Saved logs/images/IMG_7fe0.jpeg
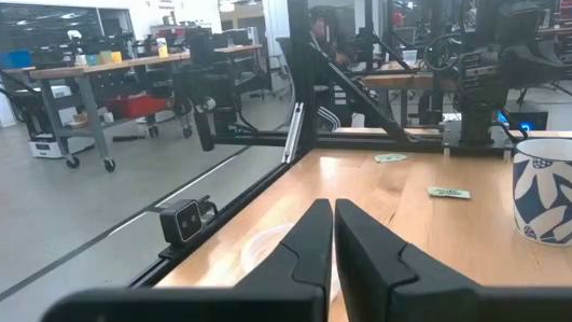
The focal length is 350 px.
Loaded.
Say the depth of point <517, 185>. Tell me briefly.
The distance from the camera to point <517, 185> is 0.39 meters.

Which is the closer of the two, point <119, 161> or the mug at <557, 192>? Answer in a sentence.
Weighing point <119, 161> against the mug at <557, 192> for camera distance, the nearer is the mug at <557, 192>.

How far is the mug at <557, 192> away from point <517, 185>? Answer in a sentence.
The real-world distance between the mug at <557, 192> and point <517, 185> is approximately 0.04 meters.

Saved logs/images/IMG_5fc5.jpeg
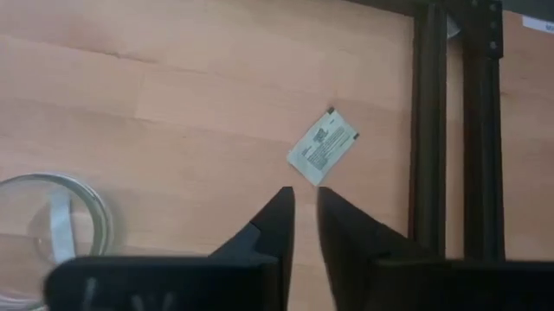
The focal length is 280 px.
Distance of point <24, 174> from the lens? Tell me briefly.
The depth of point <24, 174> is 0.20 meters.

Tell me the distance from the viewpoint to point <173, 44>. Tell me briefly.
Point <173, 44> appears at a camera distance of 0.24 meters.

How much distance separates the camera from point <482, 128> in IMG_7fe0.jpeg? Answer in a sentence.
Looking through the camera, point <482, 128> in IMG_7fe0.jpeg is about 0.66 meters away.

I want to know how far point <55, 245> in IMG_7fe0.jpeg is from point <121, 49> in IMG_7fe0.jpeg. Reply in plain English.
Straight-line distance, point <55, 245> in IMG_7fe0.jpeg to point <121, 49> in IMG_7fe0.jpeg: 2.51 meters.

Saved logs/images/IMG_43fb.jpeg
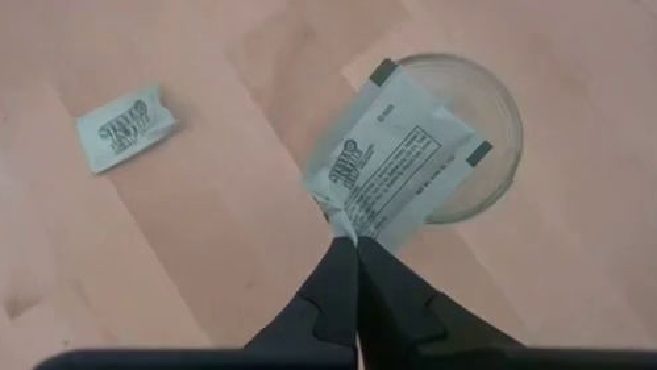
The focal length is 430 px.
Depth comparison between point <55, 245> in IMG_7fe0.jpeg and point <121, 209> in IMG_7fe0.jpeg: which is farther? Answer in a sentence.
Of the pair point <55, 245> in IMG_7fe0.jpeg and point <121, 209> in IMG_7fe0.jpeg, the one farther out is point <121, 209> in IMG_7fe0.jpeg.

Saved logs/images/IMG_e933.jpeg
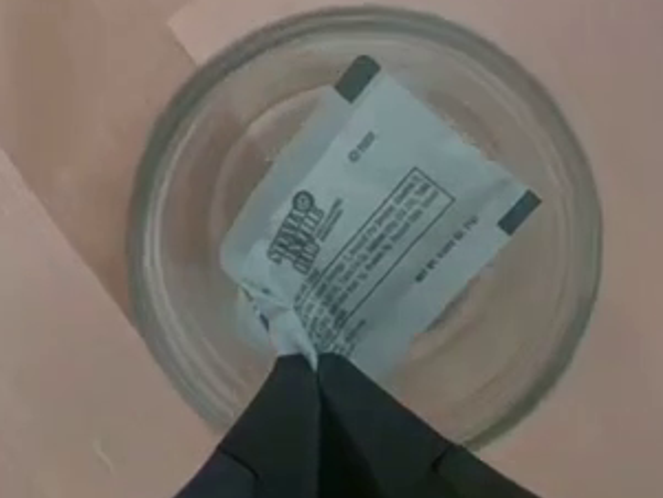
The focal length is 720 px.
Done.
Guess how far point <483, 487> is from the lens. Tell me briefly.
The distance between the lens and point <483, 487> is 0.07 meters.

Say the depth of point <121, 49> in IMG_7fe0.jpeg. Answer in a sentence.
Point <121, 49> in IMG_7fe0.jpeg has a depth from the camera of 3.93 meters.

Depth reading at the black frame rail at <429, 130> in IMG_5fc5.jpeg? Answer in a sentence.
The black frame rail at <429, 130> in IMG_5fc5.jpeg sits 0.25 meters from the camera.

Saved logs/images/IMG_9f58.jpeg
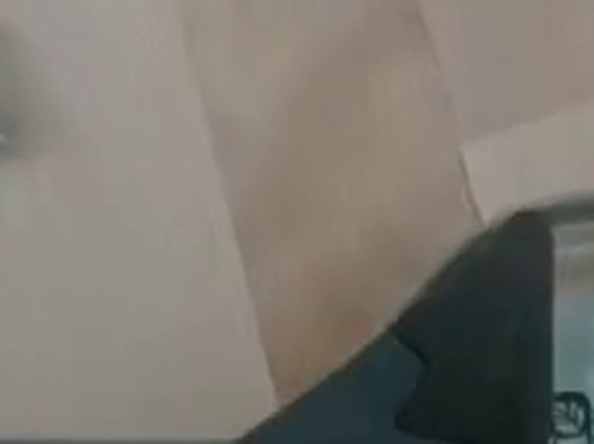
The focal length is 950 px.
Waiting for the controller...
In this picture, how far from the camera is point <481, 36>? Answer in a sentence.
Relative to the camera, point <481, 36> sits at a depth of 0.19 meters.

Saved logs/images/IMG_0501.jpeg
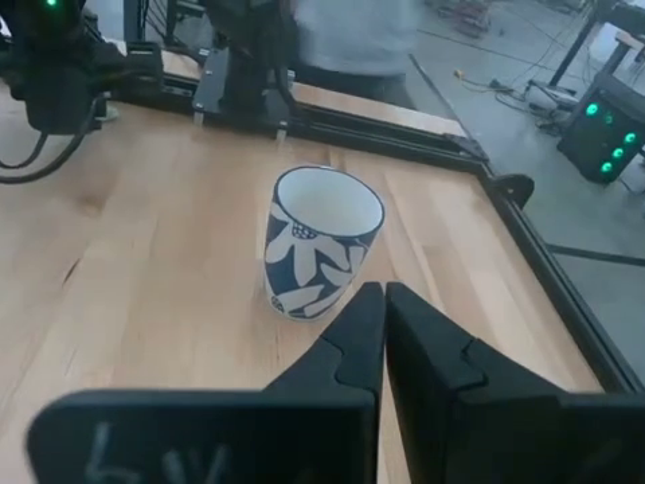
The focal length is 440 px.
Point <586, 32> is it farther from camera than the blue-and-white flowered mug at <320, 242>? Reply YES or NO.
YES

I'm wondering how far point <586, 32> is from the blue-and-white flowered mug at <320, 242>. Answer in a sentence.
distance from the blue-and-white flowered mug at <320, 242> to point <586, 32> is roughly 5.13 meters

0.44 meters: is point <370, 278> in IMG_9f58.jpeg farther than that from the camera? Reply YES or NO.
NO

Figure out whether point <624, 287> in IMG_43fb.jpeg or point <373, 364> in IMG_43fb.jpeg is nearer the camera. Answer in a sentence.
Of point <373, 364> in IMG_43fb.jpeg and point <624, 287> in IMG_43fb.jpeg, the camera is closer to point <373, 364> in IMG_43fb.jpeg.

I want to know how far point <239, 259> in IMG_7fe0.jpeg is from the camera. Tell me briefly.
Point <239, 259> in IMG_7fe0.jpeg sits 0.43 meters from the camera.

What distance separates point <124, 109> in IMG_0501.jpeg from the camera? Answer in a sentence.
The photo places point <124, 109> in IMG_0501.jpeg at a depth of 0.55 meters.

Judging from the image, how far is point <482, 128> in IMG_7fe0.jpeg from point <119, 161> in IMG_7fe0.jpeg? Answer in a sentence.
Taking depth into account, point <482, 128> in IMG_7fe0.jpeg and point <119, 161> in IMG_7fe0.jpeg are 3.82 meters apart.

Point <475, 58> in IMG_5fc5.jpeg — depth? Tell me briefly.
The depth at point <475, 58> in IMG_5fc5.jpeg is 0.26 meters.

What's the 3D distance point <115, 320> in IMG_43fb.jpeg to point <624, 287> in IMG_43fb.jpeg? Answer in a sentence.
The distance from point <115, 320> in IMG_43fb.jpeg to point <624, 287> in IMG_43fb.jpeg is 0.27 meters.

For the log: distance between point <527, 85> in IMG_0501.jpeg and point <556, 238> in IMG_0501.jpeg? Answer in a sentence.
Point <527, 85> in IMG_0501.jpeg and point <556, 238> in IMG_0501.jpeg are 2.80 meters apart.

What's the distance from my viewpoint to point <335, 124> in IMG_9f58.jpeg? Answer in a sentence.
The distance from the camera to point <335, 124> in IMG_9f58.jpeg is 0.19 meters.

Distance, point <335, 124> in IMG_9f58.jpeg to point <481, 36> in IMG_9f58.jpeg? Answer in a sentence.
The vector from point <335, 124> in IMG_9f58.jpeg to point <481, 36> in IMG_9f58.jpeg has a length of 0.03 meters.

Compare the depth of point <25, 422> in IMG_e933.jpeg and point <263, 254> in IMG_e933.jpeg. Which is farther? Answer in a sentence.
Of point <25, 422> in IMG_e933.jpeg and point <263, 254> in IMG_e933.jpeg, the more remote from the camera is point <25, 422> in IMG_e933.jpeg.

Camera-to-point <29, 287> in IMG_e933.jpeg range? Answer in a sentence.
The distance between the camera and point <29, 287> in IMG_e933.jpeg comes out to 0.16 meters.

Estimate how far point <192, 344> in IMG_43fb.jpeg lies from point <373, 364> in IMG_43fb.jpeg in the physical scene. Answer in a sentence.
Measured point to point, point <373, 364> in IMG_43fb.jpeg and point <192, 344> in IMG_43fb.jpeg are 0.18 meters apart.

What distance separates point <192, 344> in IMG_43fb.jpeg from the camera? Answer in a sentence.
As far as I can tell, point <192, 344> in IMG_43fb.jpeg is 0.23 meters from the camera.

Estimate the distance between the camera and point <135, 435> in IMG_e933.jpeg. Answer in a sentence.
Point <135, 435> in IMG_e933.jpeg lies at roughly 0.16 meters from the camera.

